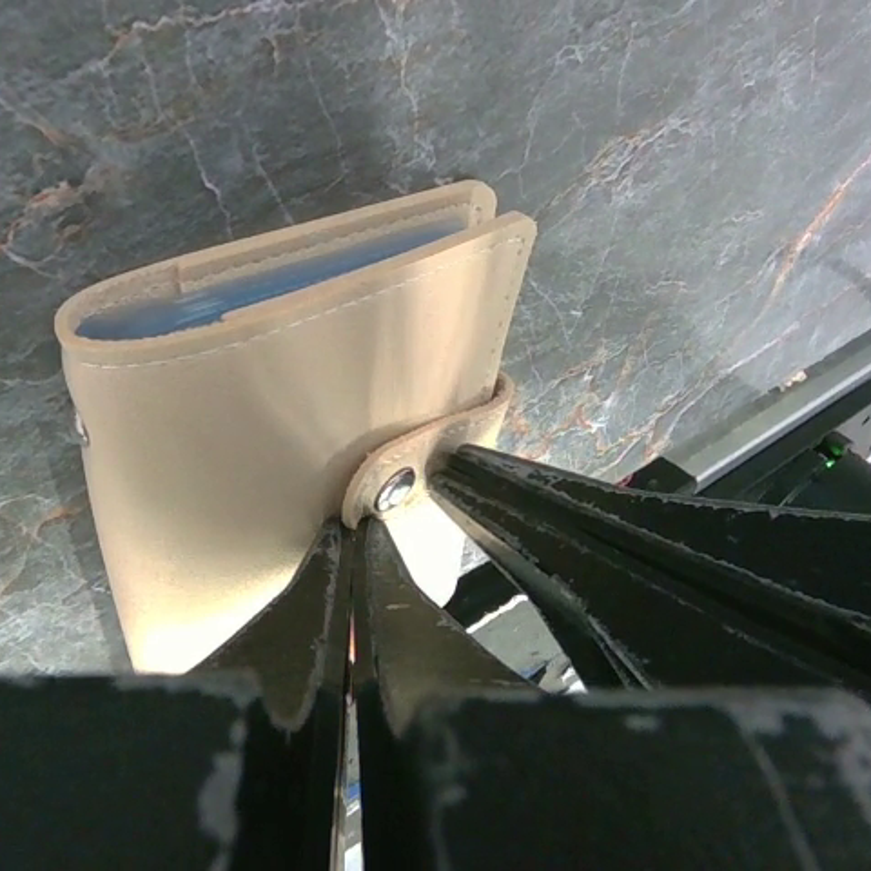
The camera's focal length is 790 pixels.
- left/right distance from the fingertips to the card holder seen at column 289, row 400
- Left: 0.9cm
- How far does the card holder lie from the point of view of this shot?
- 11.6cm
